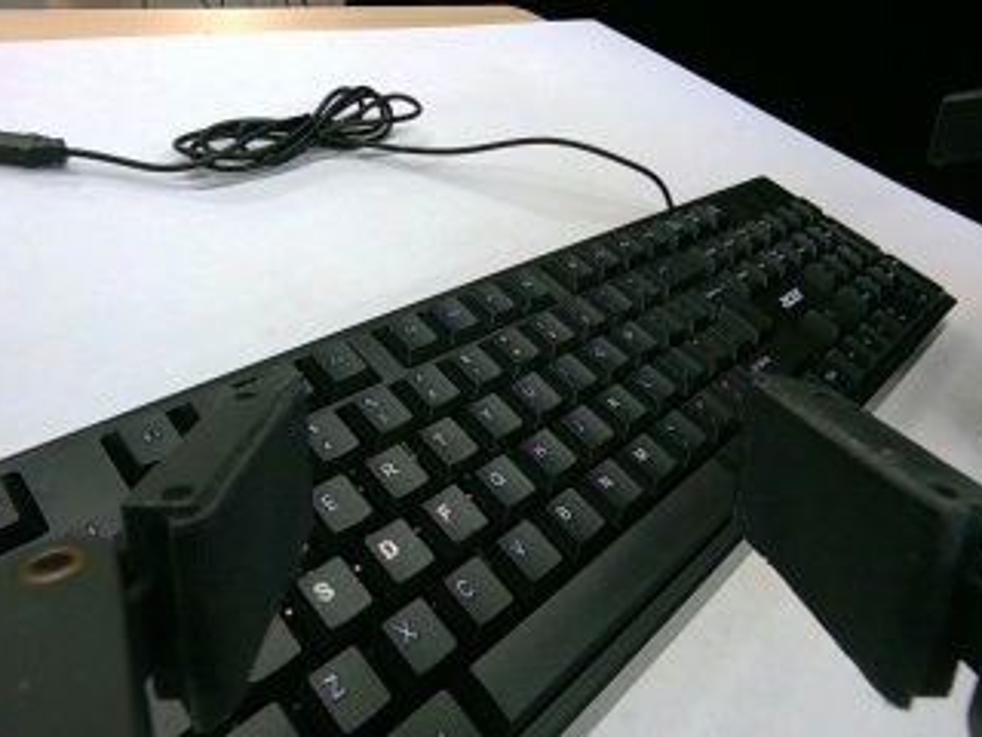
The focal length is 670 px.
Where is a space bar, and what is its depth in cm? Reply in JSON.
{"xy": [532, 661], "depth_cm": 15.5}
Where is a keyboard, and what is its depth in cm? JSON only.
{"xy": [523, 416], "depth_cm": 21.1}
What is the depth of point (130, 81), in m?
0.330
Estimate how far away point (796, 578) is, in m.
0.087
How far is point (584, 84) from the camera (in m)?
0.494
